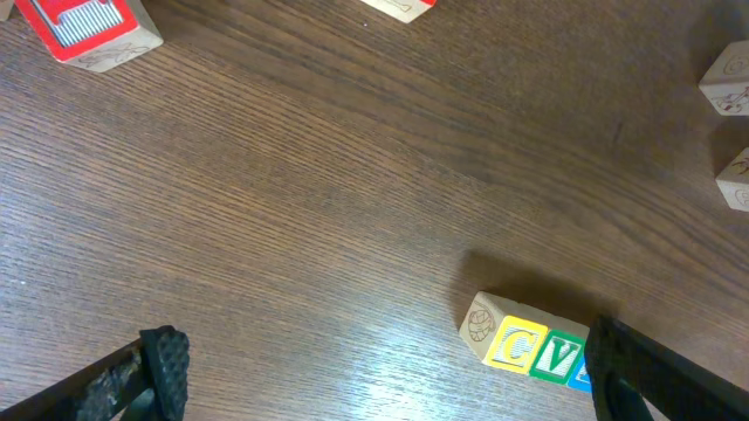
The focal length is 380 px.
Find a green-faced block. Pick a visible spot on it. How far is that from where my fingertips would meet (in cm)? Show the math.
Where the fingertips would meet: at (371, 345), depth ~ 9.5 cm
Green-faced block: at (559, 354), depth ~ 21.0 cm
Forward = object depth - fingertip depth = 21.0 - 9.5 = 11.5 cm
Right of the fingertips ~ 10.4 cm
Down from the fingertips ~ 4.6 cm
Total distance = sqrt(forward**2 + right**2 + down**2) = sqrt(11.5**2 + 10.4**2 + 4.6**2) = 16.2 cm
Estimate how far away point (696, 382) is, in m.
0.06
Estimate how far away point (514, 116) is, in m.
0.20
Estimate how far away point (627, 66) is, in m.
0.21
